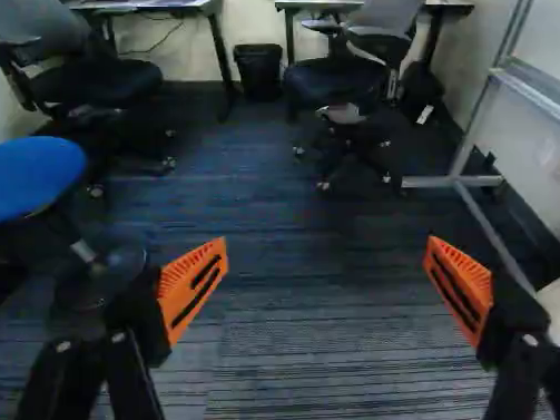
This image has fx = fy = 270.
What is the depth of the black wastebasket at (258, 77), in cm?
205.7
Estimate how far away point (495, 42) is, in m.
1.443
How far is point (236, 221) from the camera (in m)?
1.273
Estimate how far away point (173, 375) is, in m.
0.807
